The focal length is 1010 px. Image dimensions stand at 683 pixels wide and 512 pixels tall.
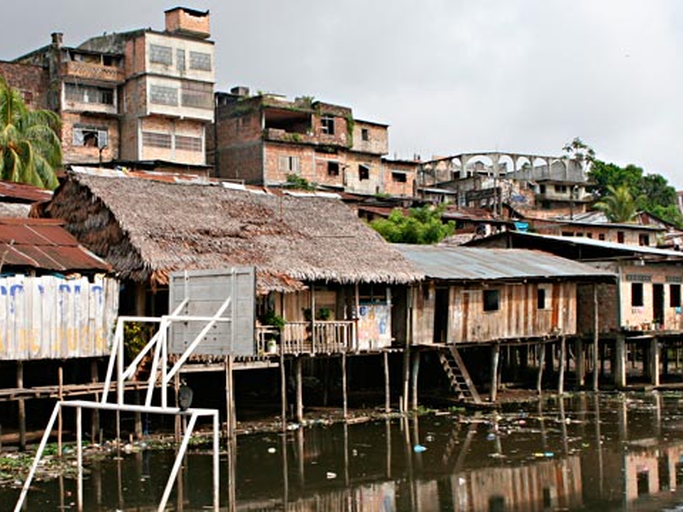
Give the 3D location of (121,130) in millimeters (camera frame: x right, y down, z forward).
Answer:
(-11038, -6329, 49998)

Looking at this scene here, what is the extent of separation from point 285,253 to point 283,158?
2791 centimetres

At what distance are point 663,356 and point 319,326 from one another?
1765cm

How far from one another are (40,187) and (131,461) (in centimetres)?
1974

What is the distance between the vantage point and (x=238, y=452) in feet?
65.5

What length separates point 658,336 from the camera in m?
31.8

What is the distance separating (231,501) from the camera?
13594 millimetres

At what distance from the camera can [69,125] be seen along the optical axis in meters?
48.2

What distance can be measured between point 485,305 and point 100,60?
29.0 meters

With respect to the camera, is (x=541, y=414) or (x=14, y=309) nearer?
(x=14, y=309)

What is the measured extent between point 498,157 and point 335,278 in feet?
139

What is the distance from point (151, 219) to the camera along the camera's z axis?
74.3 ft

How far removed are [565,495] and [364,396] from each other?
12371mm

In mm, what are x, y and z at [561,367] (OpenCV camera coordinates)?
(6358, 3237, 29537)

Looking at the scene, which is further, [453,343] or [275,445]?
[453,343]

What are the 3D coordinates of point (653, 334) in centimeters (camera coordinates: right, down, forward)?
(961, 243, 3158)

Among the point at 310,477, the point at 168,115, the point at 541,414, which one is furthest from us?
the point at 168,115

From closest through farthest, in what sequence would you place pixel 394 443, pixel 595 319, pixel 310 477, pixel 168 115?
pixel 310 477
pixel 394 443
pixel 595 319
pixel 168 115

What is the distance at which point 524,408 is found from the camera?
2715 cm

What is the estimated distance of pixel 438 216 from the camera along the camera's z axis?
140ft

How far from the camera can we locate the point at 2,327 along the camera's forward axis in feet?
63.7

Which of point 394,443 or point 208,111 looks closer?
point 394,443

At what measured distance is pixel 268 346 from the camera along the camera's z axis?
75.5 feet
